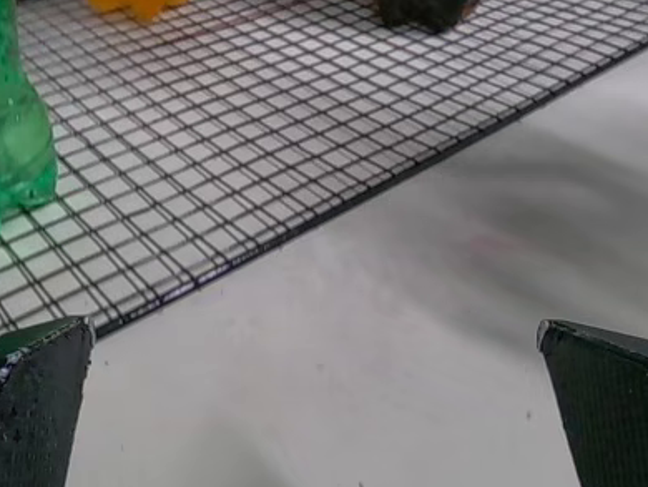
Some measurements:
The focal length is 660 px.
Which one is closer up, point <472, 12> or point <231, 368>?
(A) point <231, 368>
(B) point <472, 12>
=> A
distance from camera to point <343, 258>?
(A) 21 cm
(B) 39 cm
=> A
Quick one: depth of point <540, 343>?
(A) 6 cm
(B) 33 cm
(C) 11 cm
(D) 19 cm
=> C
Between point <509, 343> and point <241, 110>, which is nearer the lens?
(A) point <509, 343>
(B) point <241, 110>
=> A
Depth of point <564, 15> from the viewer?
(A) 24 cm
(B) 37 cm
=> B
